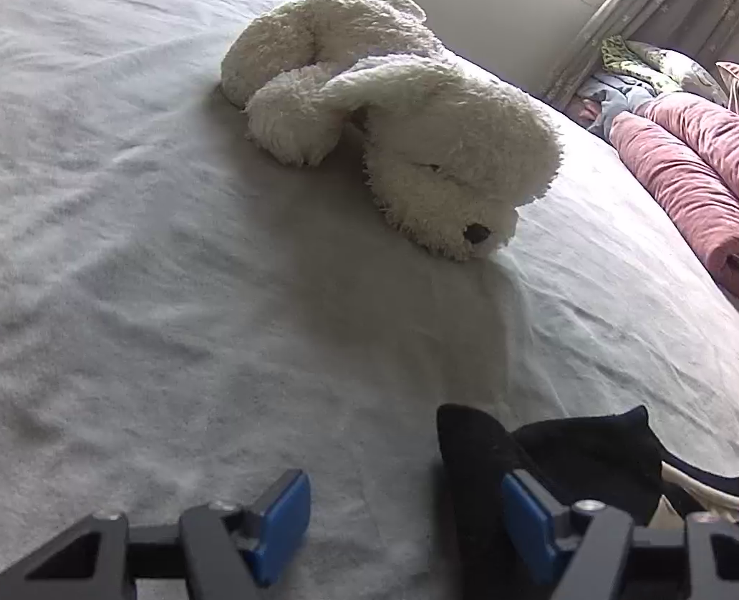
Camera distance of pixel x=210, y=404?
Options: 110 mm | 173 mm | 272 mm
173 mm
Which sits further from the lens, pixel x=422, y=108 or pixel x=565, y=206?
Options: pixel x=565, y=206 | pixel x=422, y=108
pixel x=565, y=206
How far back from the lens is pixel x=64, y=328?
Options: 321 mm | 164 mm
164 mm
